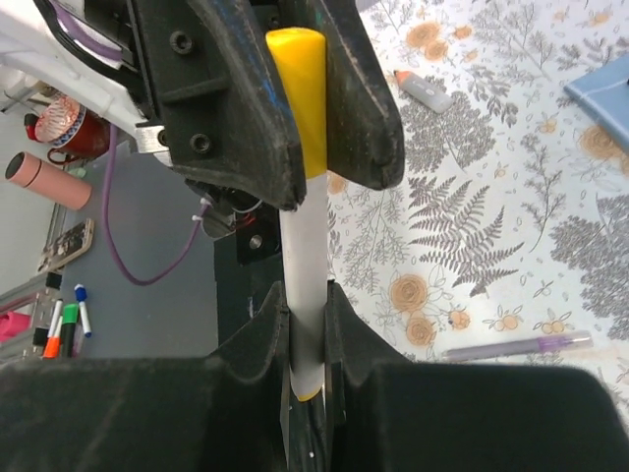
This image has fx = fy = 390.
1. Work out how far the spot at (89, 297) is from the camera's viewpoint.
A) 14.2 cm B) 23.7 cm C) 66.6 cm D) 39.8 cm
C
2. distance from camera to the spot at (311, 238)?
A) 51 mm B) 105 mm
B
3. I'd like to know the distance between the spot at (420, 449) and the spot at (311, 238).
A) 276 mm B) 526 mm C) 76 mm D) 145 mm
C
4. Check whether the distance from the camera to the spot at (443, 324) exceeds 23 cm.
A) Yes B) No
A
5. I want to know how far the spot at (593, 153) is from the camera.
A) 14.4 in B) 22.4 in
A
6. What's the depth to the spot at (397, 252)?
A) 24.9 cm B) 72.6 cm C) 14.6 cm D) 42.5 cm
D
